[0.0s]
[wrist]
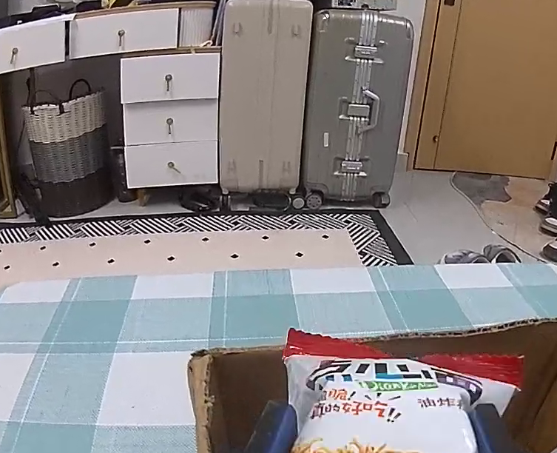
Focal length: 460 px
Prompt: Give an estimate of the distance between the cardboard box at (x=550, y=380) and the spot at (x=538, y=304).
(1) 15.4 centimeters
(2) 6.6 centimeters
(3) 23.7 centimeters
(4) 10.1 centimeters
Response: (3) 23.7 centimeters

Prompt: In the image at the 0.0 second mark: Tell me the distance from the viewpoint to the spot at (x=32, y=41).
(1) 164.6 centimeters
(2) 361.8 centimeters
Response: (1) 164.6 centimeters

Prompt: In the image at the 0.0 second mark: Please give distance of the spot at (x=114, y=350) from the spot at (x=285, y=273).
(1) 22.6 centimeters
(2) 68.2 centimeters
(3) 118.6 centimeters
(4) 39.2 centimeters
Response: (1) 22.6 centimeters

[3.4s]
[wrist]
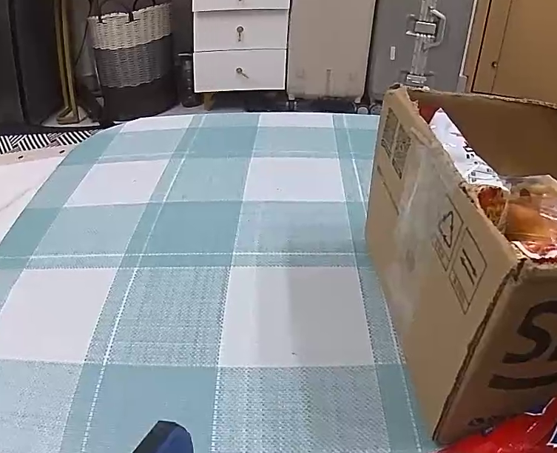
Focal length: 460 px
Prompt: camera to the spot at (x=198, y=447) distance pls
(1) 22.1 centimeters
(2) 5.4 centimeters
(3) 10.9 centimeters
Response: (1) 22.1 centimeters

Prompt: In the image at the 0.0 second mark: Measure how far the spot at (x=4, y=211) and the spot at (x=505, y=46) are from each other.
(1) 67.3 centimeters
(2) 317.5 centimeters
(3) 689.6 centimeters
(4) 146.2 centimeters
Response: (2) 317.5 centimeters

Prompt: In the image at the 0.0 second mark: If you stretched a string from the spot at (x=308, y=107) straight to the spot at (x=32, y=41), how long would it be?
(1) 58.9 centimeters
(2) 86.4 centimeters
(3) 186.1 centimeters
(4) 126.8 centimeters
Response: (4) 126.8 centimeters

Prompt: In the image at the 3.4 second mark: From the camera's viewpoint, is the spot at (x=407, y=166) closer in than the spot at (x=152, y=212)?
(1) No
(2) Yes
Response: (2) Yes

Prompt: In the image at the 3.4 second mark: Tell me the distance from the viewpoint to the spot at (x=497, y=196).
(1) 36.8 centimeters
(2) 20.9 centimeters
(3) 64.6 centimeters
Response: (2) 20.9 centimeters

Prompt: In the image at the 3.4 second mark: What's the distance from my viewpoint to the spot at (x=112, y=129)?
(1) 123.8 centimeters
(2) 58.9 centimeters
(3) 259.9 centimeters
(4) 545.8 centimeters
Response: (2) 58.9 centimeters

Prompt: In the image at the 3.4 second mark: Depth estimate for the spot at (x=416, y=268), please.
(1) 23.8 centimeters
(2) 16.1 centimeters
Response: (1) 23.8 centimeters

